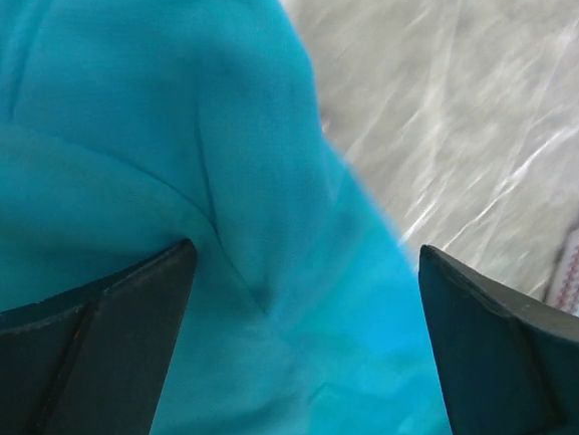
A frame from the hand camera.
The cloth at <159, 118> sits 3 inches from the gripper's fingertips.
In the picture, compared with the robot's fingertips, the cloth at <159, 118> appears higher.
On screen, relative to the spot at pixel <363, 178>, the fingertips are lower.
